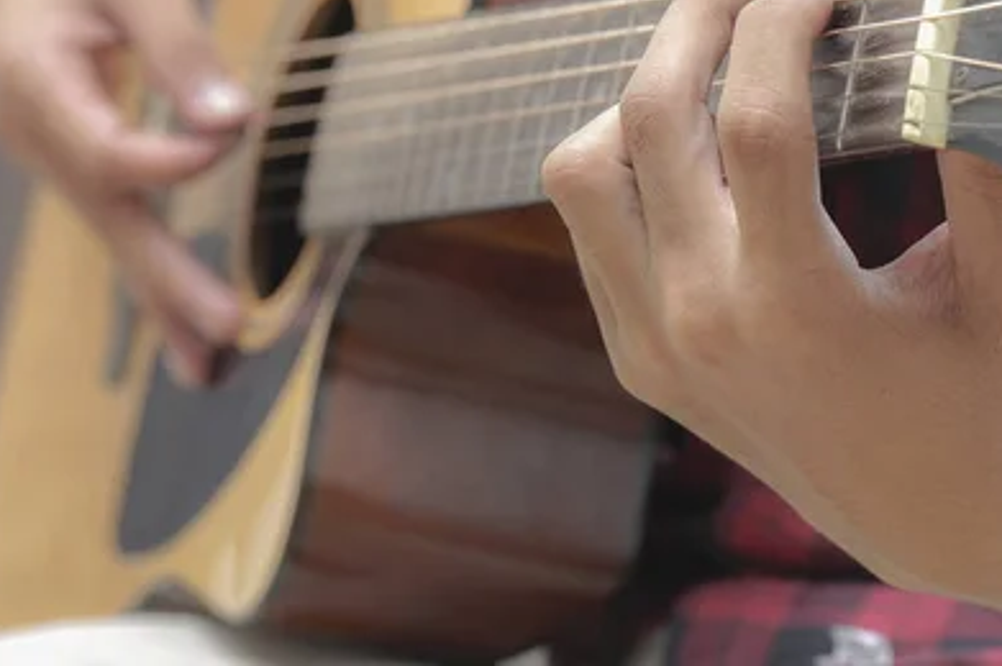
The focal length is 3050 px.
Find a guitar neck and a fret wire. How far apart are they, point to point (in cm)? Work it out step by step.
Guitar neck: at (559, 83), depth ≈ 73.3 cm
Fret wire: at (857, 55), depth ≈ 62.2 cm
Difference in the image plane ≈ 5.8 cm
Depth difference = 73.3 − 62.2 = 11.1 cm
Total distance = √(difference in the image plane² + depth difference²) = √(5.8² + 11.1²) = 12.5 cm
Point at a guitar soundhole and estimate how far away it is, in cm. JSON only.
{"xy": [293, 147], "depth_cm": 92.6}
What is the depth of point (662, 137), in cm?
63.6
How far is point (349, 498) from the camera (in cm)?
84.3
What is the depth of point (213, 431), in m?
0.92
